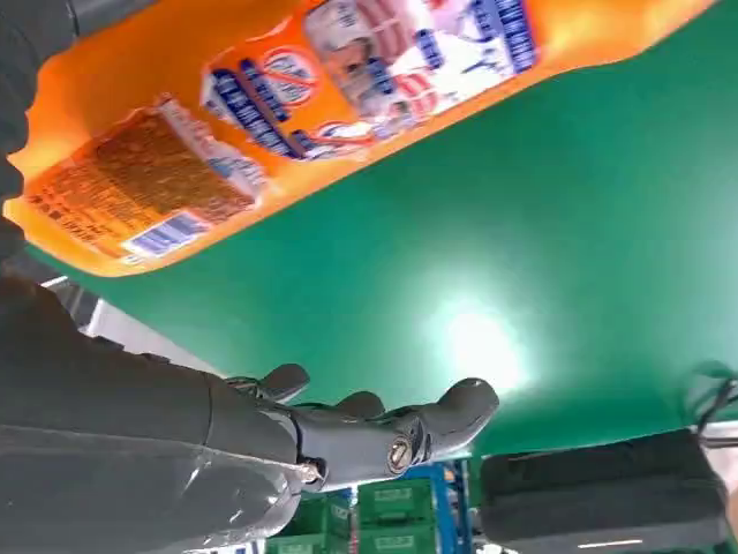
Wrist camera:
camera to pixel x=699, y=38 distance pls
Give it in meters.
0.195 m

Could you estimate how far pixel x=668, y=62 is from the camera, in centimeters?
20.3 cm

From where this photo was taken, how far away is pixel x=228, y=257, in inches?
11.5 in

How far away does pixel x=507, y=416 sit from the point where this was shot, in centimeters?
50.5 cm

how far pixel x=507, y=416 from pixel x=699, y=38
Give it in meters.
0.389 m

